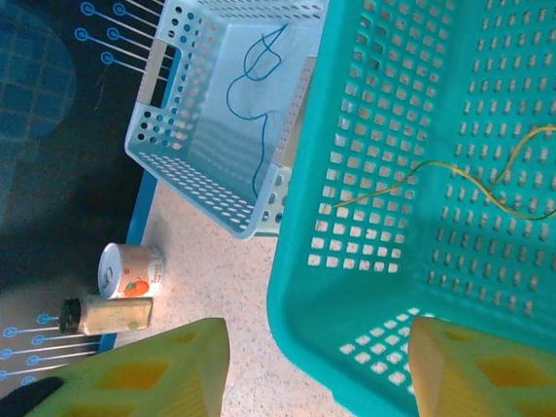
the small bottle vs the teal basket farther: the small bottle
estimated width of the small bottle: 0.044 meters
the small cup aperture needed: 0.094 meters
